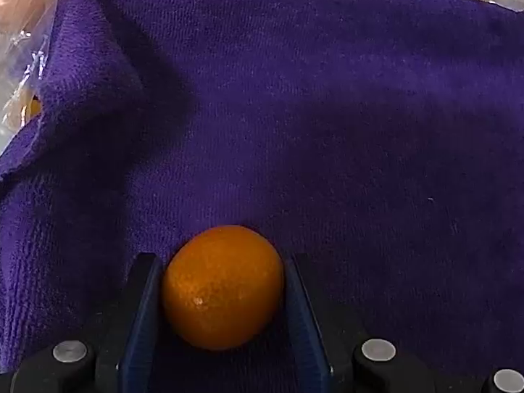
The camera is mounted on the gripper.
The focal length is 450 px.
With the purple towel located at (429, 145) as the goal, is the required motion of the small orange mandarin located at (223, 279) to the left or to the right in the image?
right
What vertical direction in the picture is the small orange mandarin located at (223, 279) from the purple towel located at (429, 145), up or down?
down
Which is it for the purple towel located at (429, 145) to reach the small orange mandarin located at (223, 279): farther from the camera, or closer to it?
closer
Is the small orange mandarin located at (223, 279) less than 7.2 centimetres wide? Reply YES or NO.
YES
